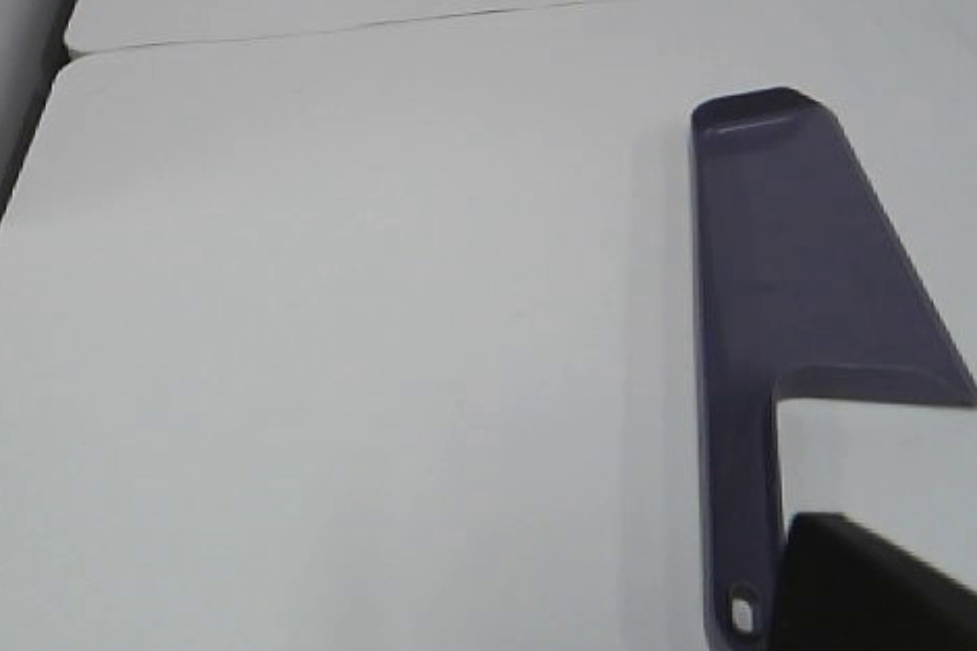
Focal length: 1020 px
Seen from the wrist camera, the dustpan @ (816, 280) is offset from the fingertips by 22.1 centimeters to the right.
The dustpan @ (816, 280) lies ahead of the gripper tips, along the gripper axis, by 36.1 centimeters.
